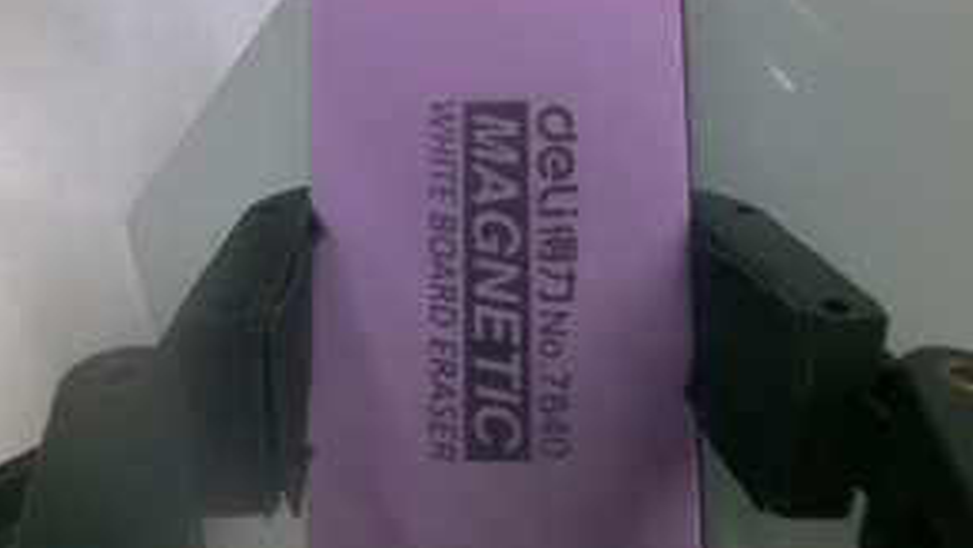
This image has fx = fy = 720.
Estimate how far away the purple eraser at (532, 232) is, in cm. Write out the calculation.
Actual size ≈ 4.4 cm
Edges: (330, 232), (685, 232)
Size in pixels = 685 - 330 = 355 px
Depth = focal length * actual size / size in pixels = 720 * 4.4 / 355 = 8.9 cm
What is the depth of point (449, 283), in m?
0.090
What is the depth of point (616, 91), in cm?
8.9
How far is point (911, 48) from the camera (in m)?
0.110
